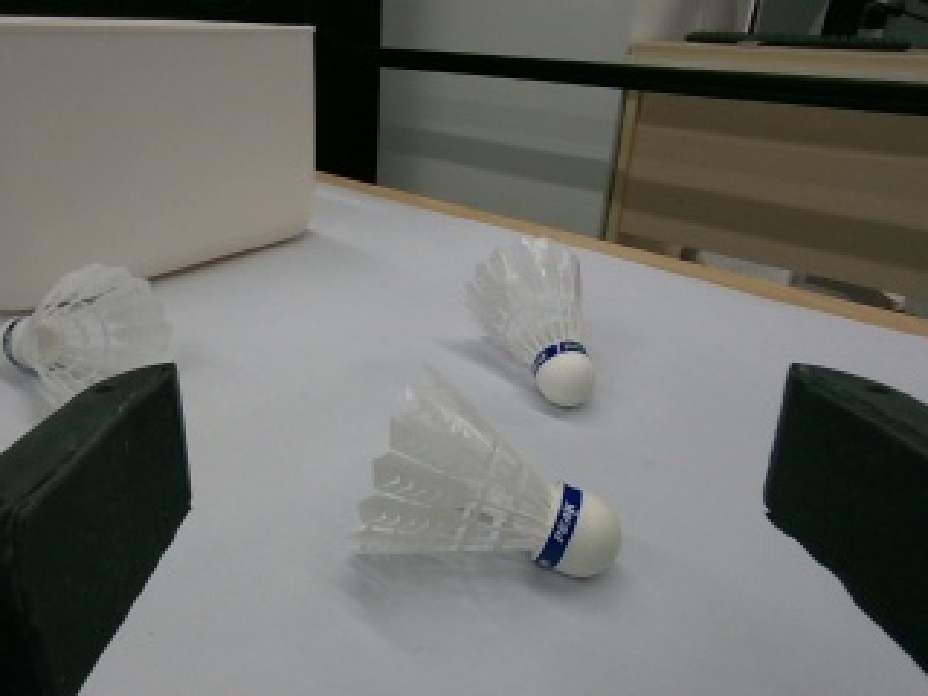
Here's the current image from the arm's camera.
Side to side, the width of the white plastic shuttlecock at (x=526, y=288) is about 4.4 cm.
distance from the white bin at (x=79, y=140) to the white plastic shuttlecock at (x=526, y=288) is roughly 24.8 cm
In this image, the depth of the white bin is roughly 33.3 cm.
The white plastic shuttlecock at (x=526, y=288) appears at a camera distance of 30.0 cm.
